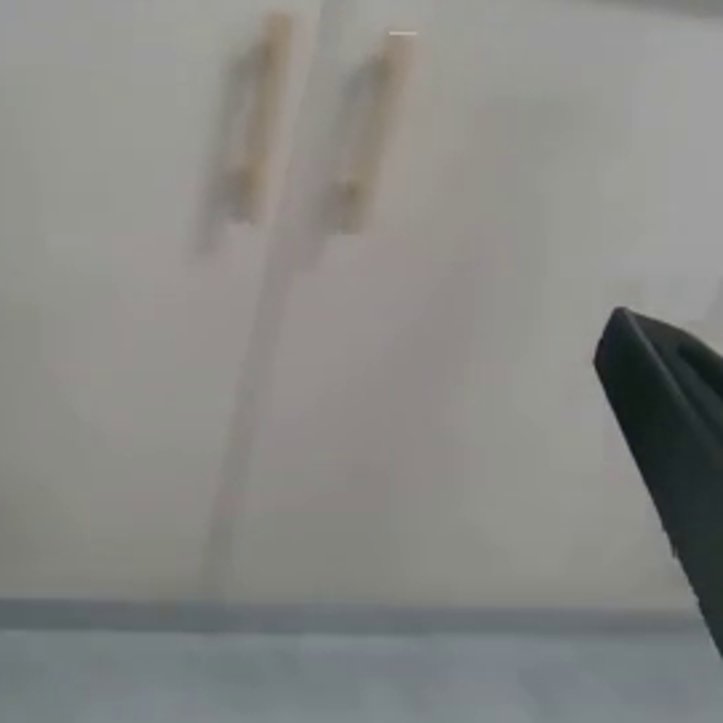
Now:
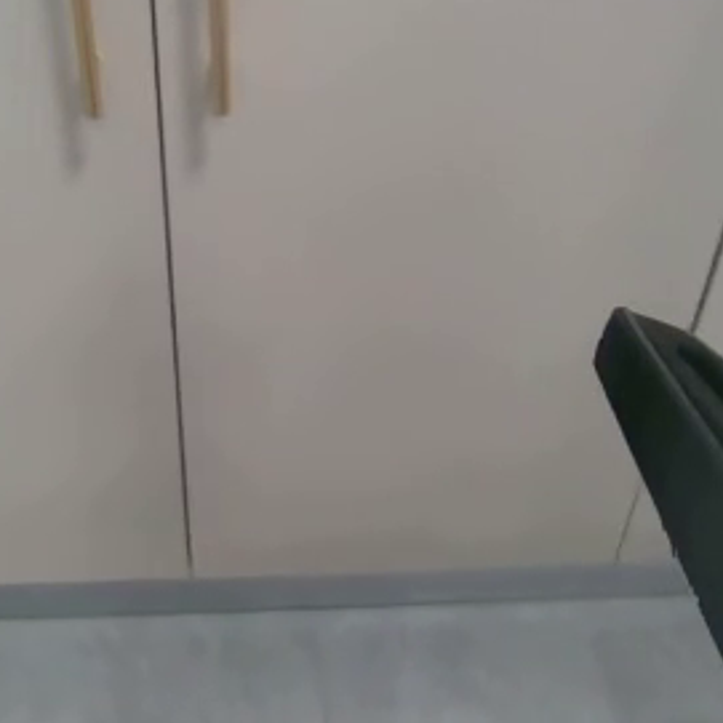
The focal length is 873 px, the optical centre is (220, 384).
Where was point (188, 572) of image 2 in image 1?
[202, 595]
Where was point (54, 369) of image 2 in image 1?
[137, 415]
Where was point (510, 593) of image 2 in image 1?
[459, 624]
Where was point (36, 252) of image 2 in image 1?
[152, 316]
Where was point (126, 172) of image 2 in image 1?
[251, 260]
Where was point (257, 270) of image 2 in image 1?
[335, 351]
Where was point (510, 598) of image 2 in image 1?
[457, 629]
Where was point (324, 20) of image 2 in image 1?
[445, 165]
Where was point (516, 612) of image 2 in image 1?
[461, 640]
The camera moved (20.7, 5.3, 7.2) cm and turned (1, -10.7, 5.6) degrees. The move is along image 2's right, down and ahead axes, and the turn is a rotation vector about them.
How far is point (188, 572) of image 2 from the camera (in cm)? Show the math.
Same point in image 1: (202, 595)
Lens distortion: small
Corrected for the turn = (202, 595) rotated by (-1, 10.7, -5.6) degrees = (388, 607)
Shift in x = 388 - 188 = 200 px
Pixels from centre = 388 - 220 = 168 px
Depth = (focal length * move right - pixels from centre * move ahead) / shift = (873 * 20.7 - 168 * 7.2) / 200 = (18071.1 - 1209.6) / 200 = 16861.5 / 200 = 84.3 cm
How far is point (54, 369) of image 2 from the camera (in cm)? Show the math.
Same point in image 1: (137, 415)
Lens distortion: small
Corrected for the turn = (137, 415) rotated by (-1, 10.7, -5.6) degrees = (304, 430)
Shift in x = 304 - 54 = 250 px
Pixels from centre = 304 - 220 = 84 px
Depth = (focal length * move right - pixels from centre * move ahead) / shift = (873 * 20.7 - 84 * 7.2) / 250 = (18071.1 - 604.8) / 250 = 17466.3 / 250 = 69.9 cm
